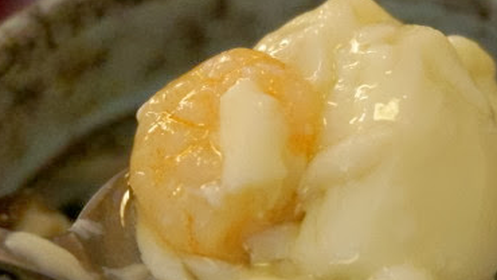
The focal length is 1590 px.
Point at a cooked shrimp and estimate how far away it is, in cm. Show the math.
Position in the image: (223, 154)
Endpoints: (167, 242), (282, 62)
Span in pixels = √((282 − 167)² + (242 − 62)²) = 214 px
True span ≈ 2.6 cm
Distance from the camera = focal length × true span ÷ span in pixels = 1590 × 2.6 ÷ 214 = 19.3 cm
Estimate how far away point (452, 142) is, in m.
0.188
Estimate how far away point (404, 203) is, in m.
0.186
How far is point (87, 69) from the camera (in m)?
0.217
